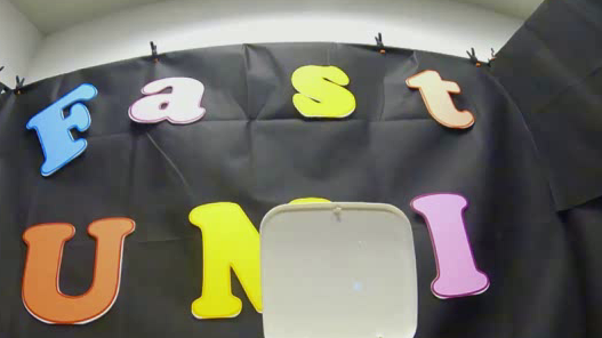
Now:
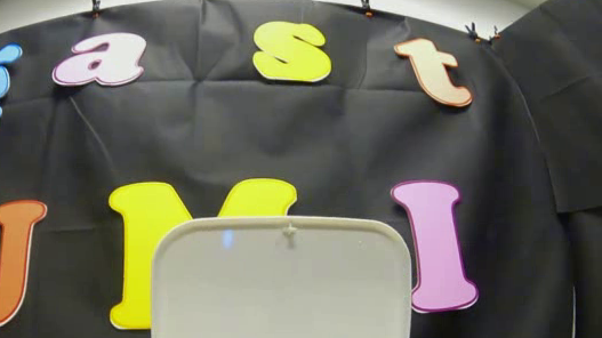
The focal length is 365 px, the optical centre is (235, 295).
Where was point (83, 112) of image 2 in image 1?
[160, 146]
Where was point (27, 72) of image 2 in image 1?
[104, 109]
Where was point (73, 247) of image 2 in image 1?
[159, 254]
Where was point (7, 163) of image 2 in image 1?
[97, 187]
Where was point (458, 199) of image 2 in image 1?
[466, 205]
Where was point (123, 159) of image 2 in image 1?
[198, 184]
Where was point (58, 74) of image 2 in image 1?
[134, 113]
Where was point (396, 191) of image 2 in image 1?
[415, 202]
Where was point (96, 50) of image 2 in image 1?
[163, 93]
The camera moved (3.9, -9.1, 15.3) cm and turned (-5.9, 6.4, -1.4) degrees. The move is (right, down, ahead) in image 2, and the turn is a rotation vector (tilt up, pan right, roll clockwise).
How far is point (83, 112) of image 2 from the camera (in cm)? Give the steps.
Match in image 1: (160, 146)
Lens distortion: too large to triangulate
Estimated depth ≈ 61.5 cm
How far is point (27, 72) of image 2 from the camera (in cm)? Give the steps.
Match in image 1: (104, 109)
Lens distortion: too large to triangulate
Estimated depth ≈ 59.6 cm
